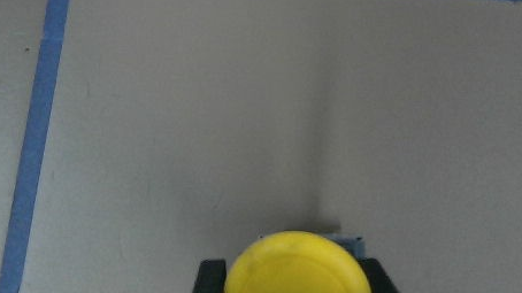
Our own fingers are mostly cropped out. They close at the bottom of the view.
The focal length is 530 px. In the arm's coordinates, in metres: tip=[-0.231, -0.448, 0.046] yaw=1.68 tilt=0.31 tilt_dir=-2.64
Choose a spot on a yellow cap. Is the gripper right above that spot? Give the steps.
Yellow cap: pixel (297, 292)
Spot straight below the gripper: (288, 292)
Offset right in the image ≈ 0.005 m
Offset up in the image ≈ 0.006 m
Image right, in the arm's axes = (cos(yaw), sin(yaw)) = (cos(1.68), sin(1.68)) = (-0.109, 0.994)
Image up, in the arm's axes = (-sin(yaw), cos(yaw)) = (-0.994, -0.109)
Move = offset right × image right + offset up × image up = 0.005 × (-0.109, 0.994) + 0.006 × (-0.994, -0.109) = (-0.007, 0.004) m
Target = tip + move = (-0.231, -0.448) + (-0.007, 0.004) = (-0.238, -0.444) m
Distance to move = √((-0.007)² + 0.004²) = 0.008 m
Lined up (within 0.02 m)? 0.008 < 0.02, so yes
